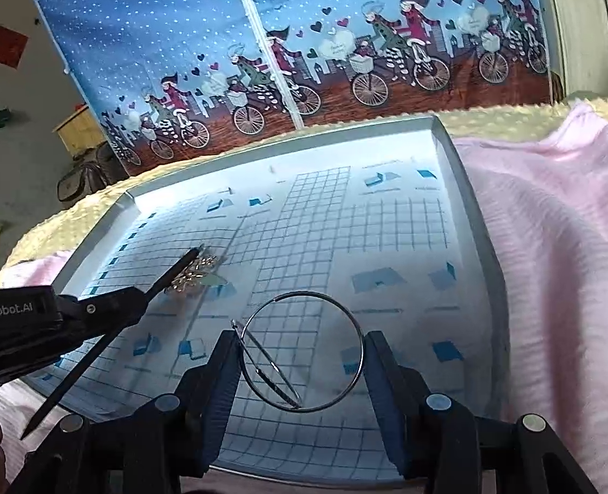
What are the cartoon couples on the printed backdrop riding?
They are riding bicycles.
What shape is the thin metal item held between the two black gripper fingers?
It is a round ring, like a hoop.
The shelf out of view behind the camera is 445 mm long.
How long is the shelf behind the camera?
The shelf is 445 mm long.
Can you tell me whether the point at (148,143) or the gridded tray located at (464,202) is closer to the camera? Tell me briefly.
The nearer one is the gridded tray located at (464,202).
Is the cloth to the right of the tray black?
No, it's pink.
